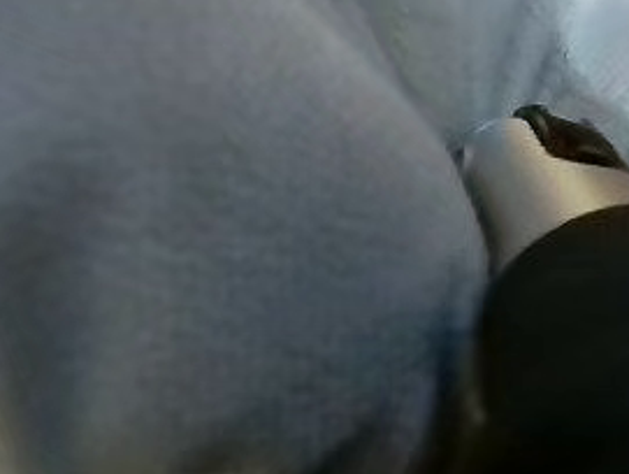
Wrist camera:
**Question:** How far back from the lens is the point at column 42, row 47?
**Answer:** 2.4 inches

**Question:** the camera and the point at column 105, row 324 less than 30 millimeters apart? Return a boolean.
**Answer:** False

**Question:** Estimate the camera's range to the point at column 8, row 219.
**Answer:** 2.4 inches

